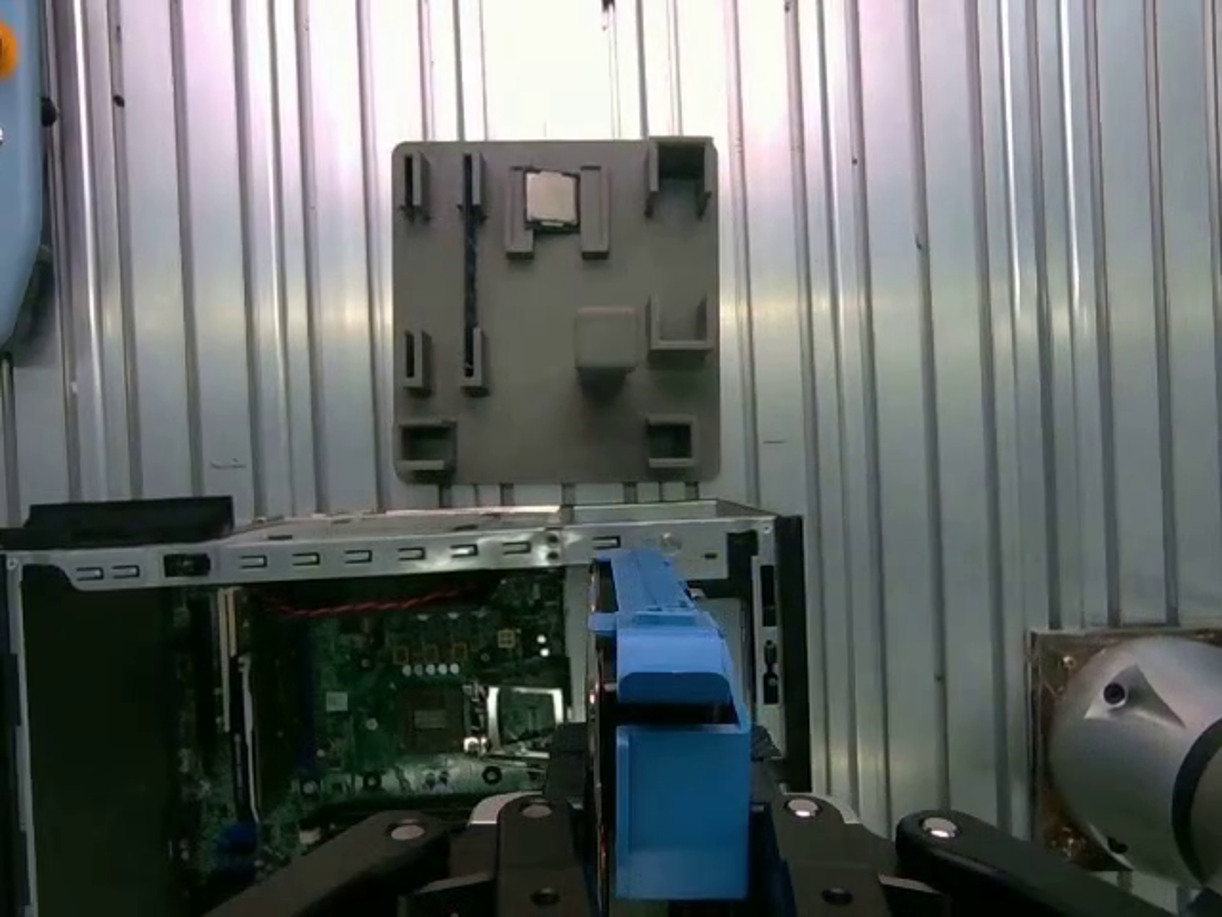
how wide would u say the square silver processor chip at pixel (548,190) is
(A) 6.7 cm (B) 1.6 cm (C) 3.3 cm
C
Report the depth value at the square silver processor chip at pixel (548,190).
(A) 47.4 cm (B) 26.3 cm
A
